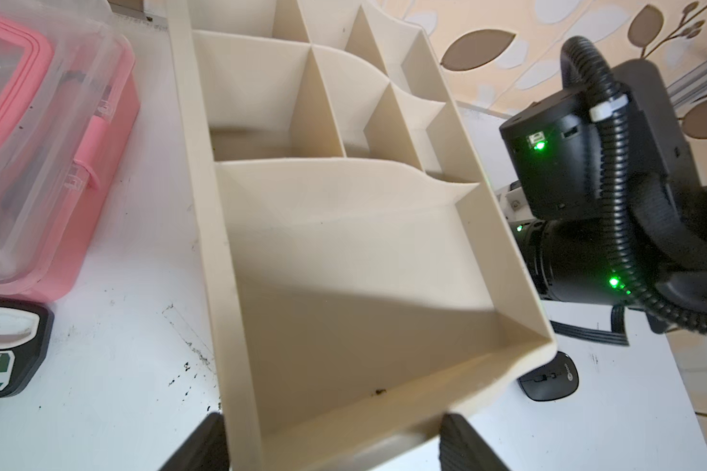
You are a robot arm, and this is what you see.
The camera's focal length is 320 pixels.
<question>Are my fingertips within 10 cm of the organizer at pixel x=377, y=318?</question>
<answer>yes</answer>
